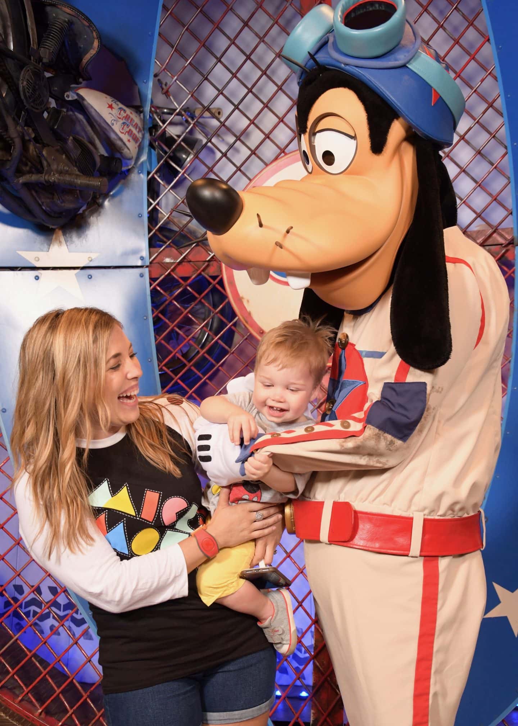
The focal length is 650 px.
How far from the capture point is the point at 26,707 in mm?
2062

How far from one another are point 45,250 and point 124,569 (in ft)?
3.64

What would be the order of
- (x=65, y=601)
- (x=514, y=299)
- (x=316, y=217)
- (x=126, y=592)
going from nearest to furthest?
(x=316, y=217) < (x=126, y=592) < (x=514, y=299) < (x=65, y=601)

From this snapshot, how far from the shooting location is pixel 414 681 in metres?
1.02

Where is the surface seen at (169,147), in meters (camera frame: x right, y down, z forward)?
(-0.28, -0.67, 2.01)

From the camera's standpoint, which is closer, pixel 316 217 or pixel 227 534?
pixel 316 217

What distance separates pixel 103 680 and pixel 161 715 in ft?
0.43

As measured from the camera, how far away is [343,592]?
1.07m

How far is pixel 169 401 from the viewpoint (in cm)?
138

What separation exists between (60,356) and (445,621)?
784mm

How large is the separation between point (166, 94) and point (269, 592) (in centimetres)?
146

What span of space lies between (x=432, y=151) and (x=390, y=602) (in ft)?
2.34

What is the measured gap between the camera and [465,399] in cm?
104

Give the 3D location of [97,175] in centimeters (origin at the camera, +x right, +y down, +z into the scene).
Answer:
(-45, -52, 181)

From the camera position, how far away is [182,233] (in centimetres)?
201

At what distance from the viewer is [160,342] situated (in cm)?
216

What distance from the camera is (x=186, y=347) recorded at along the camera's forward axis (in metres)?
2.30

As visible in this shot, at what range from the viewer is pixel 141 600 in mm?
1140

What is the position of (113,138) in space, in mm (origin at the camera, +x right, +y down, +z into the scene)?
(-399, -615, 1771)

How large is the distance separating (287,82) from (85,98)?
68 centimetres

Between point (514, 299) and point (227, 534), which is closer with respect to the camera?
point (227, 534)

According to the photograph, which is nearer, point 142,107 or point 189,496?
point 189,496

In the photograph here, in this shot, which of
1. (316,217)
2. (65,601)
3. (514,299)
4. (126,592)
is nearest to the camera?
(316,217)
